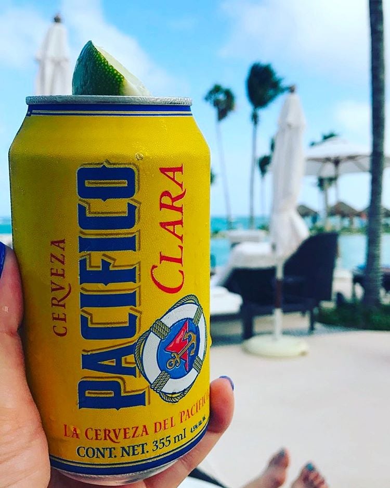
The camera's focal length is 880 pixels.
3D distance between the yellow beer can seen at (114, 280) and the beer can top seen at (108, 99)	6 cm
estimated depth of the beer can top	28 cm
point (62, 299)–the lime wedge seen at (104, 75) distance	7 cm
